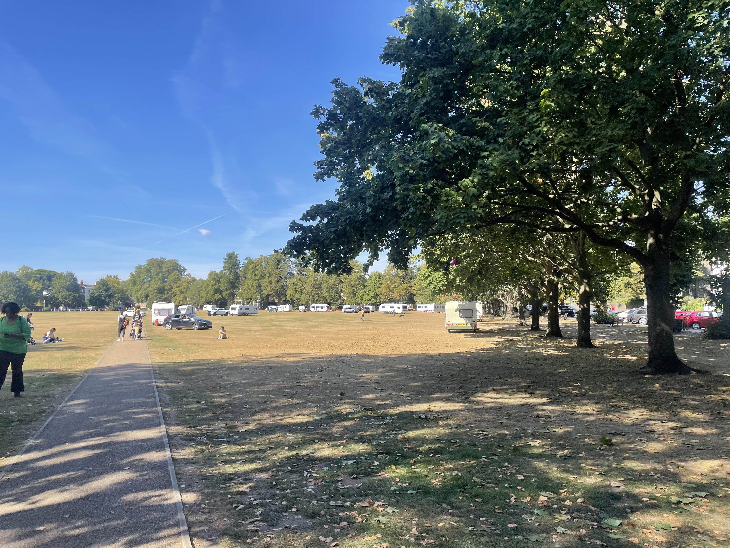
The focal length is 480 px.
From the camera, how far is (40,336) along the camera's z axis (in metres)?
34.8

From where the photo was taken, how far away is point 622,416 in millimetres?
8398

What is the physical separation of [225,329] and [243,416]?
3430cm

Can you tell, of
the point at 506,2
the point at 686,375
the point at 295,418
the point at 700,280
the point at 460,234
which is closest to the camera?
the point at 295,418

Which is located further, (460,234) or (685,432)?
(460,234)

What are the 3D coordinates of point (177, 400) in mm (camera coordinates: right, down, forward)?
(-4086, 2741, 10375)

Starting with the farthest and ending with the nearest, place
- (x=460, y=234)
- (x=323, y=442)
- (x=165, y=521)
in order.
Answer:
(x=460, y=234) → (x=323, y=442) → (x=165, y=521)

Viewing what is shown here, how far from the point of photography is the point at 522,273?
27125mm

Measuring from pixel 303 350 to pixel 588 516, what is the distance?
20176mm

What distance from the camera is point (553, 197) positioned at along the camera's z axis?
1352 cm

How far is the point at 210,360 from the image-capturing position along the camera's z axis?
19.4 m

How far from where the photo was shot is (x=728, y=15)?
8320mm

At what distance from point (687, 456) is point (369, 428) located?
14.0ft

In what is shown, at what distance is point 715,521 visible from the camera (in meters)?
4.04

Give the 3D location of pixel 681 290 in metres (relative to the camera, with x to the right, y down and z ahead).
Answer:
(20.18, 1.03, 30.36)

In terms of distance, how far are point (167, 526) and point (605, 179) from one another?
1473 cm

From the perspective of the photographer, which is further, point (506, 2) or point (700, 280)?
point (700, 280)

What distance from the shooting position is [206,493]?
491 cm

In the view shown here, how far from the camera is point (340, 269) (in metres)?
12.9

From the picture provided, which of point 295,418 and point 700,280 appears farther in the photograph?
point 700,280

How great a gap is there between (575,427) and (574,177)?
402 inches

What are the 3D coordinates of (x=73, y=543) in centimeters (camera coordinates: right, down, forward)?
(-228, 211, 373)

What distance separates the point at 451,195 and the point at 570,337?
22.4 metres
